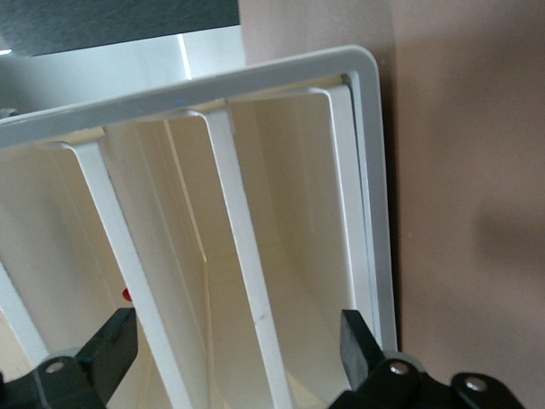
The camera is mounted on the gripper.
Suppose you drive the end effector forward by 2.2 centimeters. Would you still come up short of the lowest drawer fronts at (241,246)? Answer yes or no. yes
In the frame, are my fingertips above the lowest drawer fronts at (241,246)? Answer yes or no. no
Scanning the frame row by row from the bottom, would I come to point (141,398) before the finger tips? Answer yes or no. yes
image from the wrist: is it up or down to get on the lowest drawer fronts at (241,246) up
